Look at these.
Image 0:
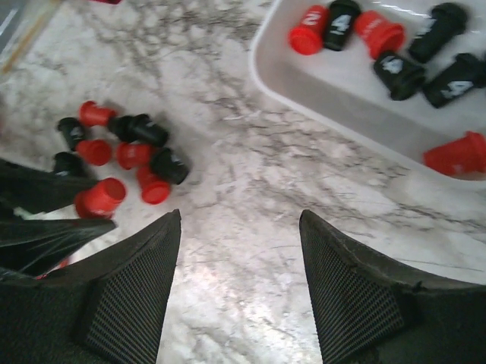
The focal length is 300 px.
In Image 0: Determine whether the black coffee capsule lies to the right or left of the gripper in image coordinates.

Right

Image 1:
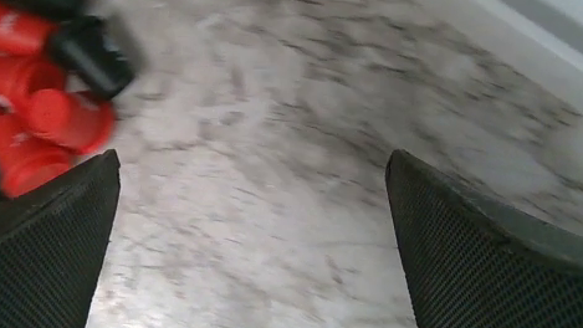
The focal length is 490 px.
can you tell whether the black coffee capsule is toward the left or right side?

Left

